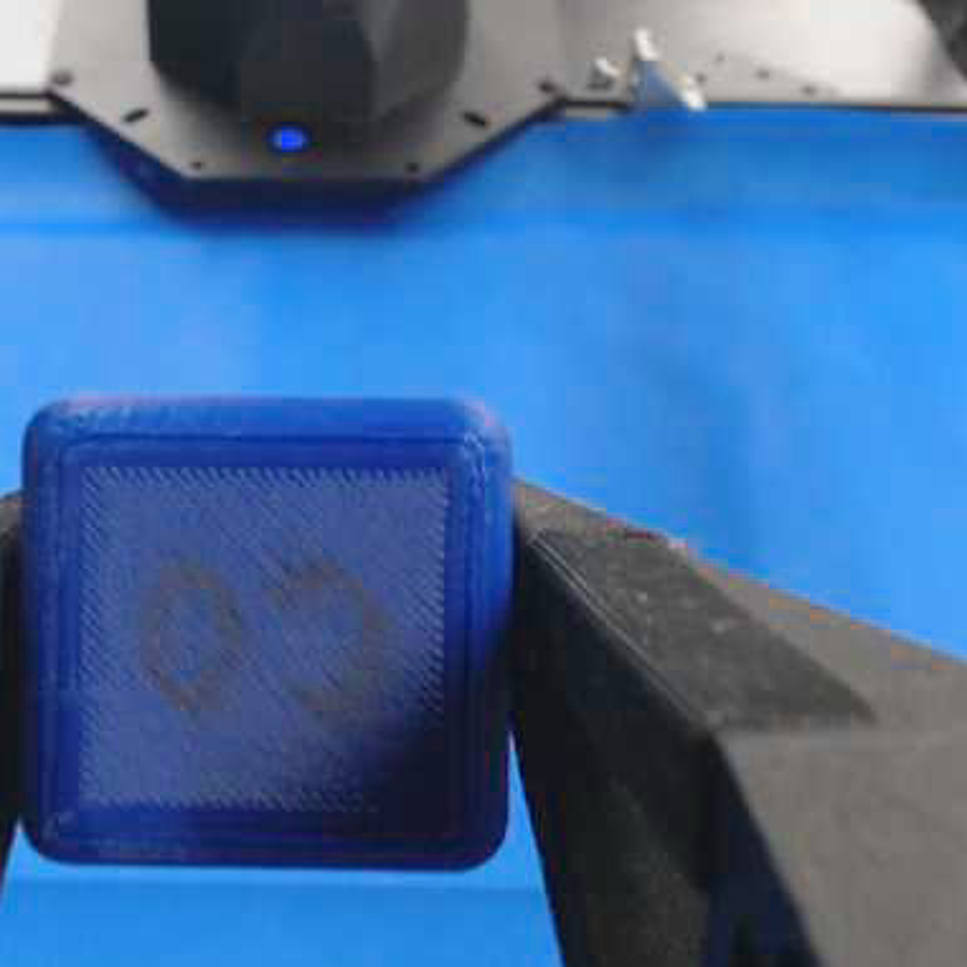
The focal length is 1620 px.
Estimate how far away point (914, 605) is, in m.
0.475
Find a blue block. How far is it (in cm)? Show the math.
Pixel: (267, 630)
Edge pixels: (22, 628), (504, 635)
Apparent size = √((504 − 22)² + (635 − 628)²) = 482 px
Physical size ≈ 4.1 cm
Distance from the camera = focal length × physical size ÷ apparent size = 1620 × 4.1 ÷ 482 = 13.8 cm
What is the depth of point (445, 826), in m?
0.137
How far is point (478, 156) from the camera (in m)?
0.599
